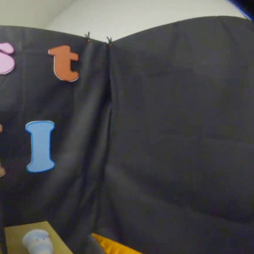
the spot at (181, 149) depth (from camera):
35.2 in
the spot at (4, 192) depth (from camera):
29.0 in
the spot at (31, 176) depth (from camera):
33.1 in
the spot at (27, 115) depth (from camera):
33.4 in
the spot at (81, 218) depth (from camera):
41.1 in
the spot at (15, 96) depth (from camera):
32.0 in
